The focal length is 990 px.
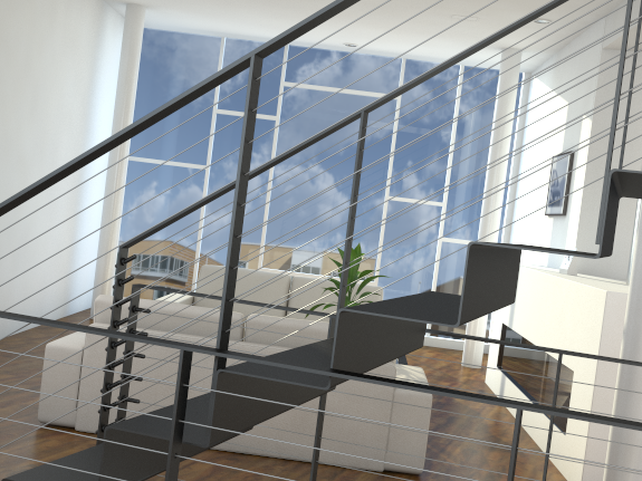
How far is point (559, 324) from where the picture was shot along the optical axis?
15.7ft

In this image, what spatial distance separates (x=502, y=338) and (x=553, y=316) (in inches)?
58.0

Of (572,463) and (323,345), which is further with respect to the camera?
(572,463)

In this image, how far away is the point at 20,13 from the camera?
5753 millimetres

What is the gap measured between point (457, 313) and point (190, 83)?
21.7 feet

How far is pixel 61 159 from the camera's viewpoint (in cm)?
690

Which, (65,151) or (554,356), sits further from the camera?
(65,151)

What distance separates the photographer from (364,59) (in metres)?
8.46

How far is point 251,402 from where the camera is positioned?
2288 millimetres

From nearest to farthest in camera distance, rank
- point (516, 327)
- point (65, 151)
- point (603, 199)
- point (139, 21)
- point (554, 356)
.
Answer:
point (603, 199) → point (554, 356) → point (516, 327) → point (65, 151) → point (139, 21)

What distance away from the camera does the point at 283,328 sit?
407 cm

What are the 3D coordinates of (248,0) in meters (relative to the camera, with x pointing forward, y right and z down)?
(6.81, -0.50, -1.65)

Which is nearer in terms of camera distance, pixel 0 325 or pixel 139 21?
pixel 0 325

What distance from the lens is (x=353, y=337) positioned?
2.12 metres

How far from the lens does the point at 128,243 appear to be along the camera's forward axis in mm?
3114

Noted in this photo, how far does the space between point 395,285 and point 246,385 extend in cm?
631

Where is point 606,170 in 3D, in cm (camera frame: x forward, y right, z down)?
(184, 53, -13)

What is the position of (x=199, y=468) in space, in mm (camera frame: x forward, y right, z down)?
(3741, -461, 862)

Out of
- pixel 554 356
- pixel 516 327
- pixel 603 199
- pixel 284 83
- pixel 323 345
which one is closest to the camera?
pixel 603 199

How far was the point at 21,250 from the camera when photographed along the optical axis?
247 inches

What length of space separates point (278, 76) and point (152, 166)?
1336mm

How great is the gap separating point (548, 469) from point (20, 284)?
3.59 metres

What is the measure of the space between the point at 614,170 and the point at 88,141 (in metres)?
6.17
